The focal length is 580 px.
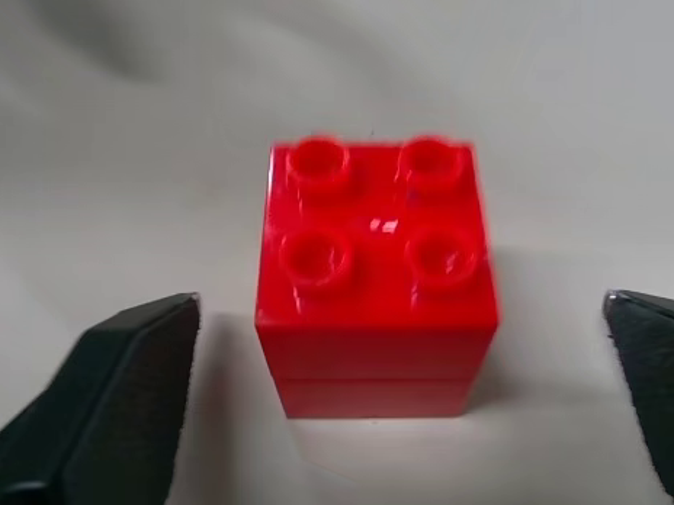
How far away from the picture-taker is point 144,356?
0.247 ft

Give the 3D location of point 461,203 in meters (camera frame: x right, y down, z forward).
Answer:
(0.018, -0.007, 0.084)

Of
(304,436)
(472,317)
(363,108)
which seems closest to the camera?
(472,317)

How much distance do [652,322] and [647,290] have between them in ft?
0.073

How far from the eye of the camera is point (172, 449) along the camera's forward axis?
8.3 cm

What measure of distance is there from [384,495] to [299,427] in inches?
0.71

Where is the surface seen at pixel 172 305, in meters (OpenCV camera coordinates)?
(-0.025, 0.008, 0.089)

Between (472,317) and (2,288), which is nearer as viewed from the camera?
(472,317)

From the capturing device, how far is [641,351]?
3.39 inches

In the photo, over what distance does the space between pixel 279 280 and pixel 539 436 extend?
52 millimetres

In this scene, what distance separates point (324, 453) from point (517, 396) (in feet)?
0.113

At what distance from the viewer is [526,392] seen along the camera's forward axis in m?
0.099

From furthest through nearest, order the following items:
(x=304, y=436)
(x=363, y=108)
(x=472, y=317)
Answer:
(x=363, y=108) > (x=304, y=436) > (x=472, y=317)

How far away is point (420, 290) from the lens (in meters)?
0.076

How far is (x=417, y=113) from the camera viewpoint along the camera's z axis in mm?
138

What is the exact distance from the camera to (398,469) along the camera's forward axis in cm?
9.5

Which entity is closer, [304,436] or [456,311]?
[456,311]

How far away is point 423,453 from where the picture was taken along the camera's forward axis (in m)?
0.096

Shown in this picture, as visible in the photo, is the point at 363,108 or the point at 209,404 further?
the point at 363,108

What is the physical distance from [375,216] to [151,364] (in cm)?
3.7

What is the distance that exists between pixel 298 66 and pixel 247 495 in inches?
4.05

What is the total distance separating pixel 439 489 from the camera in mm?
93

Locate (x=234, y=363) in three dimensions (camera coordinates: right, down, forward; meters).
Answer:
(-0.018, 0.020, 0.104)
